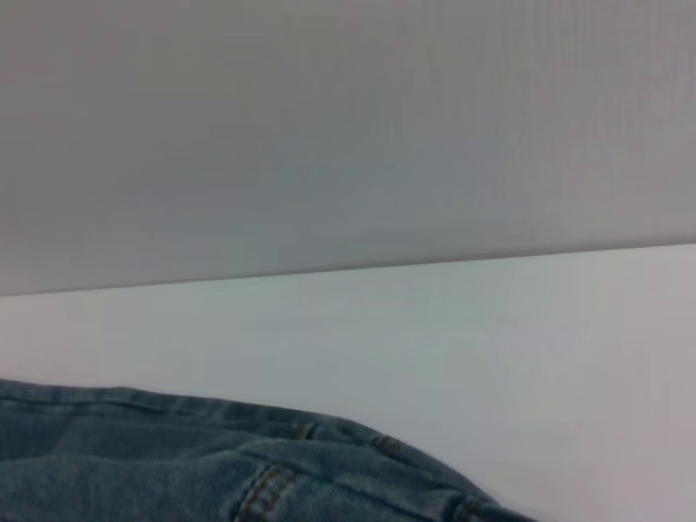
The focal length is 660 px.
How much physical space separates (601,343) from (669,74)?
0.11 meters

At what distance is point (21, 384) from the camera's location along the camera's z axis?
1.133 ft

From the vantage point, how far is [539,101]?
262mm

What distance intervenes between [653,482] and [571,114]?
0.461 feet

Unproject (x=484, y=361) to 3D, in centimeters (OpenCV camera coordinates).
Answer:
(5.6, 4.3, 28.4)

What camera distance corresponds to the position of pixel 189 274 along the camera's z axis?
0.38m

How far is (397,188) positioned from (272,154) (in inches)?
2.34

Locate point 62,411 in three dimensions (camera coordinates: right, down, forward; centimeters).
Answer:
(-14.3, 7.3, 32.5)

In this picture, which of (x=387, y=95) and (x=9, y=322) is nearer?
(x=387, y=95)

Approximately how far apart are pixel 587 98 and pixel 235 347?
0.20 meters

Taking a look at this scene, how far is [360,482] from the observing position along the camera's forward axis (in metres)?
0.24

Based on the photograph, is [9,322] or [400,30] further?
[9,322]

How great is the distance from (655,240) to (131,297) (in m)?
0.28

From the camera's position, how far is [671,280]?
0.948 ft

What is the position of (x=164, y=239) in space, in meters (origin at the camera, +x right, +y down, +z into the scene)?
(-0.102, -0.012, 0.355)

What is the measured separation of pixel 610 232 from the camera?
12.17 inches

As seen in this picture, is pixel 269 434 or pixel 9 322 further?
pixel 9 322

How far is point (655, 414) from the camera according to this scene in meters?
0.25

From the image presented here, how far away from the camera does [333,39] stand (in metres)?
0.25

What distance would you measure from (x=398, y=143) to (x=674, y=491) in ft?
0.55

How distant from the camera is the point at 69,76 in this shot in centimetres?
28.0
